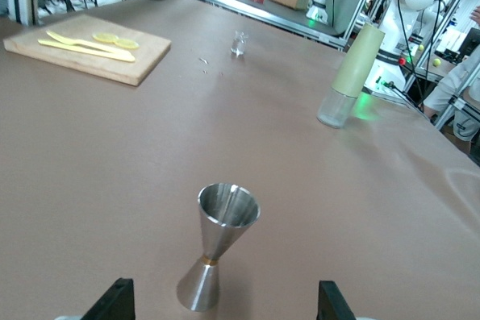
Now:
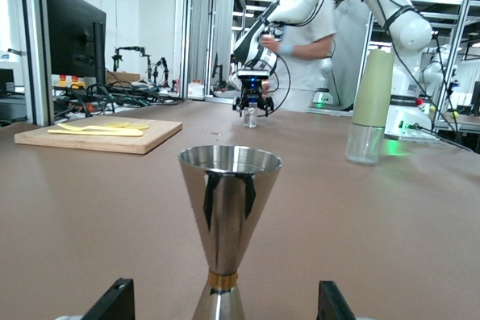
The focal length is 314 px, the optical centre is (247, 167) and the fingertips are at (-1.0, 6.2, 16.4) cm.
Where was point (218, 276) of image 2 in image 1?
[208, 259]
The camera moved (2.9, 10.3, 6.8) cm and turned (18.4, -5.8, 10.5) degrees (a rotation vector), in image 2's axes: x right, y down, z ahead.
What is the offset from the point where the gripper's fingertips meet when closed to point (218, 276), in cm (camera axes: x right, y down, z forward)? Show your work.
Match in image 1: (208, 259)
Lens distortion: small
Corrected for the turn = (208, 259) rotated by (-18.4, 5.8, -10.5) degrees = (267, 387)
Shift in y = 387 - 276 = 111 px
Pixels from centre = 387 - 167 = 220 px
Depth = (focal length × move down - pixels from centre × move ahead) / shift = (314 × 10.3 - 220 × 6.8) / 111 = (3234.2 - 1496) / 111 = 1738.2 / 111 = 15.7 cm
Right of the camera = (x - centre x) × depth / focal length = (218 - 247) × 15.7 / 314 = -1.4 cm
Down from the camera = (y - centre y) × depth / focal length = (276 - 167) × 15.7 / 314 = 5.5 cm
From the fingertips = (right, down, depth) - fingertips = (-1.4, 5.5, 15.7) - (-1.0, 6.2, 16.4) = (-0.4, -0.7, -0.7) cm
If I closed now, would that point be between the fingertips? yes
